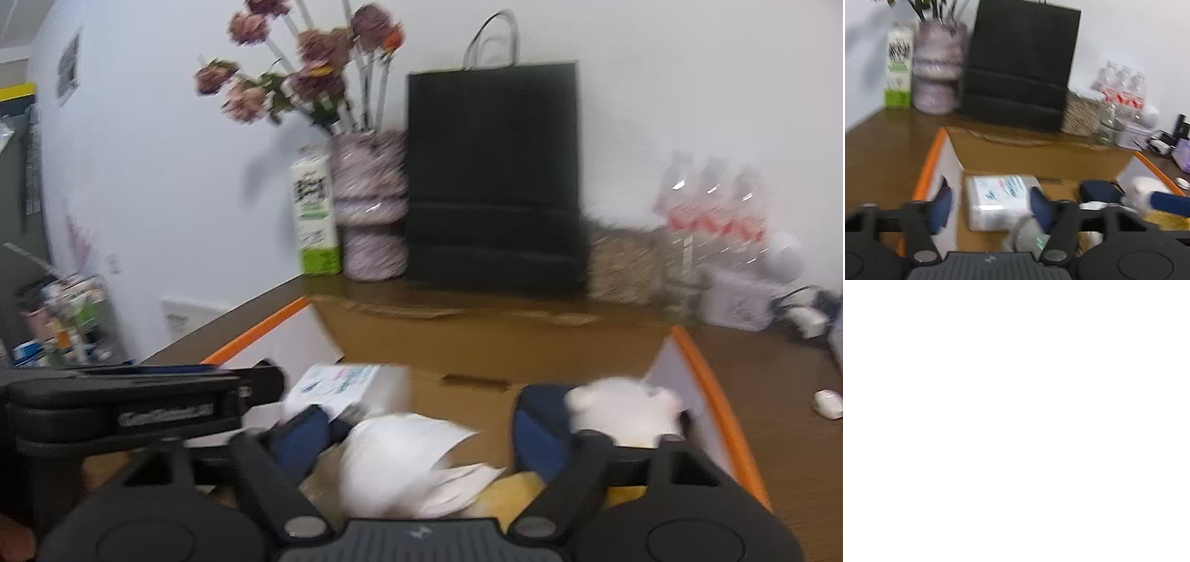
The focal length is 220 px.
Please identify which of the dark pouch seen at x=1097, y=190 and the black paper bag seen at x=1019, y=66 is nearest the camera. dark pouch
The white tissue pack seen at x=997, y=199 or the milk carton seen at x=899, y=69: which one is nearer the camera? white tissue pack
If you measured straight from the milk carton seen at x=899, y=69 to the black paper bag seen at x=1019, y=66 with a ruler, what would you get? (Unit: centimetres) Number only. 30.9
